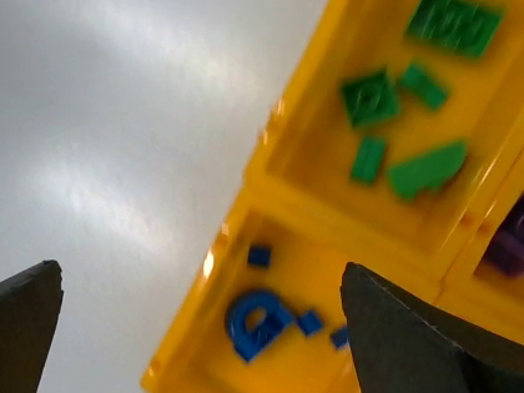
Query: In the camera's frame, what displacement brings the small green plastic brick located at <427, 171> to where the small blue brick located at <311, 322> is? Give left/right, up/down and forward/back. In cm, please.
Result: left 5.9 / down 10.0 / forward 4.9
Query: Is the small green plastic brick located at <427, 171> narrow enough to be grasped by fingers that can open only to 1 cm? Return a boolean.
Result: False
